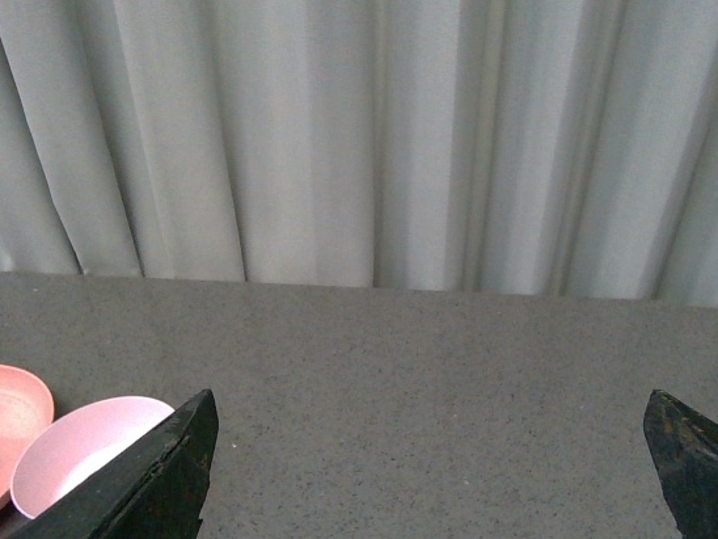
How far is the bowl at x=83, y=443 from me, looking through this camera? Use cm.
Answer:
about 43.7 cm
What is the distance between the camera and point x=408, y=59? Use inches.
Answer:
about 22.9 in
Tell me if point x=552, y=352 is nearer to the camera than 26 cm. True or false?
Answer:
false
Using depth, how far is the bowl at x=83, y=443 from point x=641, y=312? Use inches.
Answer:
about 25.0 in
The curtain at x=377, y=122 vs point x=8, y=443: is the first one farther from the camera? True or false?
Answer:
true
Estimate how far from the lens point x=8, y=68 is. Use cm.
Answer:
about 60.1 cm
